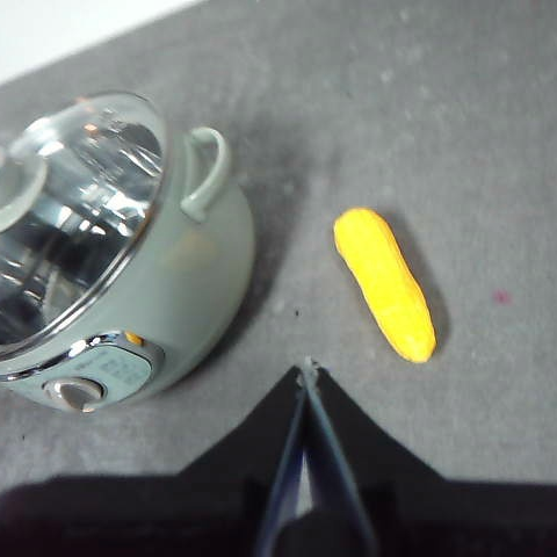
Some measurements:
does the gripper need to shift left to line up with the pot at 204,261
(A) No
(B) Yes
B
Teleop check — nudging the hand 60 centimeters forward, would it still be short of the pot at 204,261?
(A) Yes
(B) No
B
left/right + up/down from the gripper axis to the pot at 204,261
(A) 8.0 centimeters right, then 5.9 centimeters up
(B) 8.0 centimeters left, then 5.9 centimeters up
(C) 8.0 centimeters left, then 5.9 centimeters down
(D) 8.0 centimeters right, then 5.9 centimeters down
C
